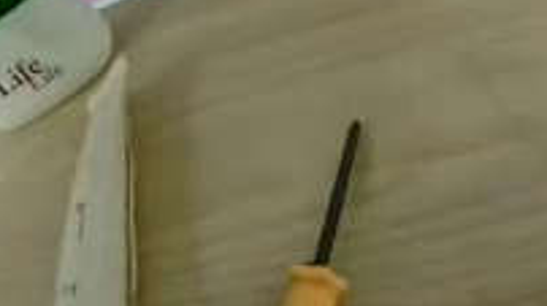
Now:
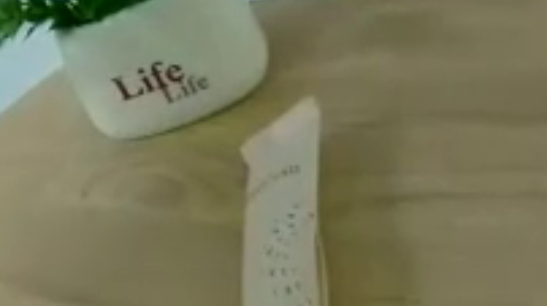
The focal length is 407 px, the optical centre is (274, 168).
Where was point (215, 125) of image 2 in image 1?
[76, 104]
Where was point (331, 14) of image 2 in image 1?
[165, 0]
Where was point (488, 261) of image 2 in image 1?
[246, 132]
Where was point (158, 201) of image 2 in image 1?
[37, 163]
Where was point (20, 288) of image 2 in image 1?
out of view
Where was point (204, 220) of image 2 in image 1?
[66, 164]
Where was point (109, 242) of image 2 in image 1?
[6, 200]
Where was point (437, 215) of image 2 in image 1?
[215, 113]
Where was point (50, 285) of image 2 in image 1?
out of view
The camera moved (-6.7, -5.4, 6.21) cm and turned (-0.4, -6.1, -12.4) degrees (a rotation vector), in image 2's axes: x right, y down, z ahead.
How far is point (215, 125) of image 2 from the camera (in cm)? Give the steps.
Same point in image 1: (76, 104)
Lens distortion: too large to triangulate
Depth by eye ≈ 23.5 cm
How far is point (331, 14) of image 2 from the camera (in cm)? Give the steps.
Same point in image 1: (165, 0)
Lens distortion: too large to triangulate
Depth by eye ≈ 28.5 cm
